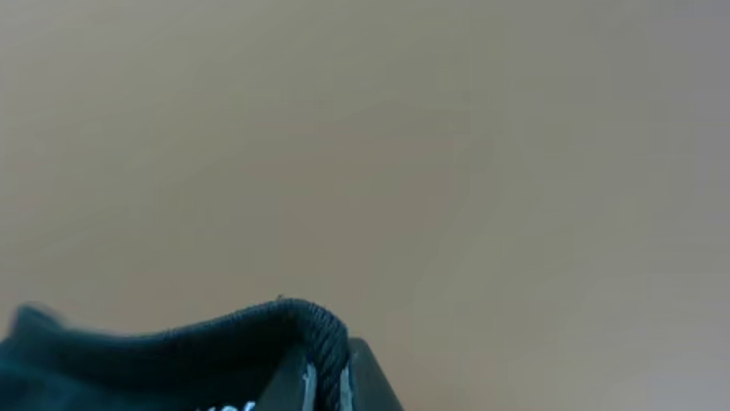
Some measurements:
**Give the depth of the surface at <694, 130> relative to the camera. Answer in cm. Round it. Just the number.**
34

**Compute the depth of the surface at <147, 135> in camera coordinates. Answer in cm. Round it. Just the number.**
36

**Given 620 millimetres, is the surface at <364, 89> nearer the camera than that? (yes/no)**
yes

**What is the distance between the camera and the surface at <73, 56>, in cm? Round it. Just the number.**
33

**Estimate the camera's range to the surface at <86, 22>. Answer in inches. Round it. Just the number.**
12

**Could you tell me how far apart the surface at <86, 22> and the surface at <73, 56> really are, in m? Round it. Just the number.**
0.03

